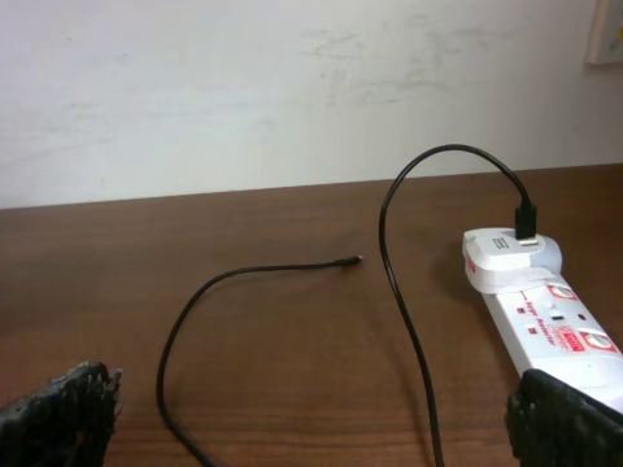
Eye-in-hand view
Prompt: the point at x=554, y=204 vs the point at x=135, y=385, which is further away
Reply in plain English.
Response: the point at x=554, y=204

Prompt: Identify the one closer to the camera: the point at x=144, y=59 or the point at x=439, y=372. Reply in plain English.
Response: The point at x=439, y=372 sits closer.

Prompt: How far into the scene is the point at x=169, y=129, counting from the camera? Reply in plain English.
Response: 59.7 cm, roughly.

